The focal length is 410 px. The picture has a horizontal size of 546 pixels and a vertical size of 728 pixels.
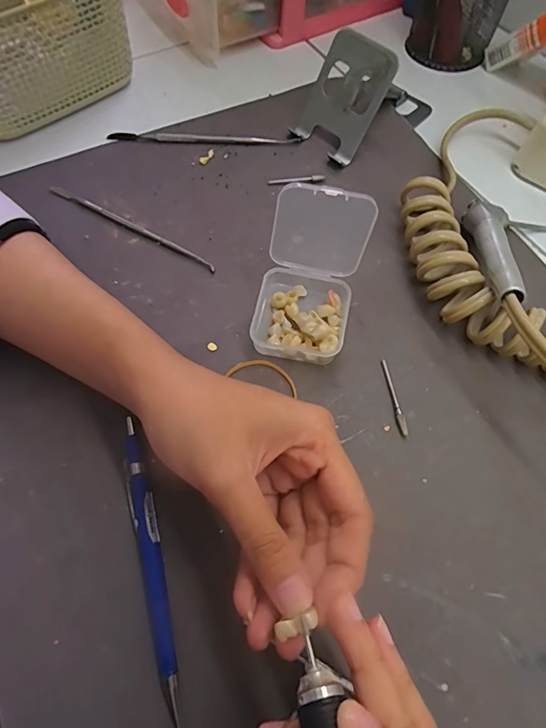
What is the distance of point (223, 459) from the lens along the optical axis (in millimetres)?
167

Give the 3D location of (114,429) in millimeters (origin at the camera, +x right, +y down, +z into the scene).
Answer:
(-88, 36, 231)

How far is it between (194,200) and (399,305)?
17.0cm

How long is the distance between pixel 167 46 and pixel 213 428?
418 mm

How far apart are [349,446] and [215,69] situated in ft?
1.224

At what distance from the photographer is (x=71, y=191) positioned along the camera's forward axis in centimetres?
30.7

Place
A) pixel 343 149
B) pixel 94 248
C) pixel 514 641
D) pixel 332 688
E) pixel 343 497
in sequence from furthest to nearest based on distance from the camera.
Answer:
pixel 343 149
pixel 94 248
pixel 514 641
pixel 343 497
pixel 332 688

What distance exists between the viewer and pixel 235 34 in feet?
1.268

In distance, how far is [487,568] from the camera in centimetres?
21.2

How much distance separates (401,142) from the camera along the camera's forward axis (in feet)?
1.146

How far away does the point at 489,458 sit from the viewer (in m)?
0.236

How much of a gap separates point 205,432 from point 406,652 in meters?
0.139

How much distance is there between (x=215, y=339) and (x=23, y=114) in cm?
25.6

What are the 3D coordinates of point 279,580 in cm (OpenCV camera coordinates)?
(0.2, 8.3, 16.1)

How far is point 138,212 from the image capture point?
305 mm

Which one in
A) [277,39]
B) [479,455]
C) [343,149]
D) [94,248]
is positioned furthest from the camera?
[277,39]

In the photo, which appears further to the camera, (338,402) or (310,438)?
(338,402)

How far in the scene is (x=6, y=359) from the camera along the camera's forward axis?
238mm

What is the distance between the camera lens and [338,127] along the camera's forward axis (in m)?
0.330

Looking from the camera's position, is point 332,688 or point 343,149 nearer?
point 332,688

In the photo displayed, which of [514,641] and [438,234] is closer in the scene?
[514,641]

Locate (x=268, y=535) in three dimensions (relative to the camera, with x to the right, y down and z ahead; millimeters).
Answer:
(-2, 67, 165)

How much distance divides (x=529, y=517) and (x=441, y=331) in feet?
0.382
